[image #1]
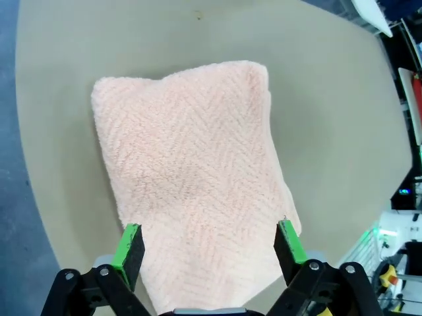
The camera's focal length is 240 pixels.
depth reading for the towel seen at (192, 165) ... 225 mm
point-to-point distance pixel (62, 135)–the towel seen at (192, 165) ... 142 mm
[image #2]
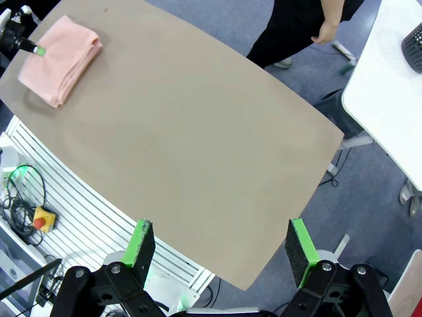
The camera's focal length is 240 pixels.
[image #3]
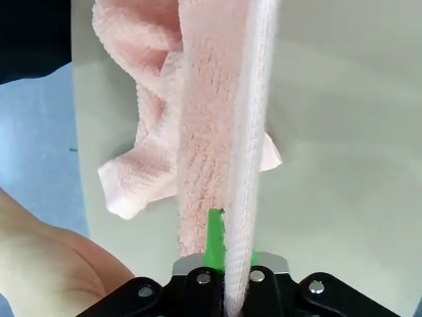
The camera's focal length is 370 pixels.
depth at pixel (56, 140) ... 1707 mm
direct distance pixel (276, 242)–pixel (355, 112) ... 235 mm
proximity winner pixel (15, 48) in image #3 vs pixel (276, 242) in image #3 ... Pixel (15, 48) in image #3
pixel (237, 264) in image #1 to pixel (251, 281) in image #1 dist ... 33 mm
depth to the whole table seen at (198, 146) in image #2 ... 676 mm
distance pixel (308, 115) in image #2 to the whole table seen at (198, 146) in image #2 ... 359 mm
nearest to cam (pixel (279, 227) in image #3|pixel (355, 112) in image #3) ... Pixel (355, 112) in image #3
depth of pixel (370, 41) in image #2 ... 761 mm
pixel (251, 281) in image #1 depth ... 243 mm
